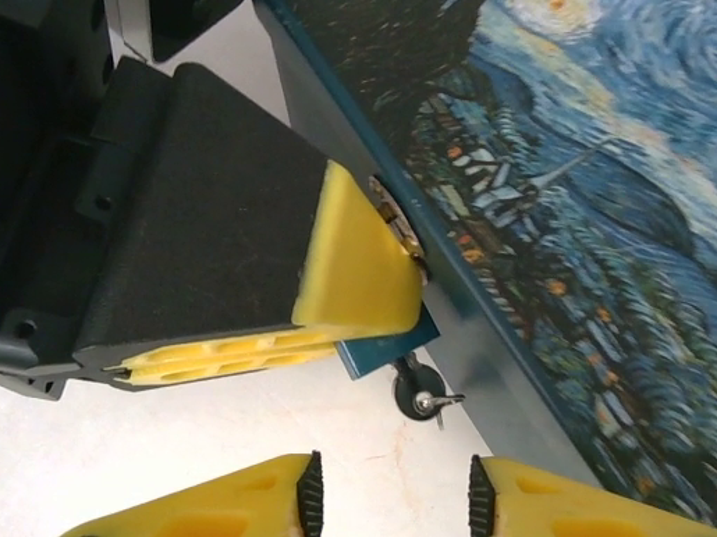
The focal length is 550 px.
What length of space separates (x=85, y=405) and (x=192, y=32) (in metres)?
0.150

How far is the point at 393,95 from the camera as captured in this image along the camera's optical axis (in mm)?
128

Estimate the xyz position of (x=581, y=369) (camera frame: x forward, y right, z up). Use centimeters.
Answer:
(10.2, 4.3, -1.9)

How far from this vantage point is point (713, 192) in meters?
0.112

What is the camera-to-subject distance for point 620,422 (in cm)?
9.7

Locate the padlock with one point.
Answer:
[416,390]

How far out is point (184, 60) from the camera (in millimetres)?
262

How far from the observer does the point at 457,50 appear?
131mm

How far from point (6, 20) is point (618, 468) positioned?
0.393 feet

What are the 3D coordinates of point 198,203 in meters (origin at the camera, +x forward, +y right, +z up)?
(0.098, -0.028, 0.011)

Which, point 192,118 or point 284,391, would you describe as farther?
point 284,391

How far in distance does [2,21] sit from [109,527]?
70mm

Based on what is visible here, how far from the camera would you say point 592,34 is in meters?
0.130

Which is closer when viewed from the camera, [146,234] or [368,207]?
[146,234]

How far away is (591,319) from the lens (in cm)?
10.5

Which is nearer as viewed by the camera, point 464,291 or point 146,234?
point 146,234

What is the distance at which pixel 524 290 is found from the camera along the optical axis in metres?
0.108
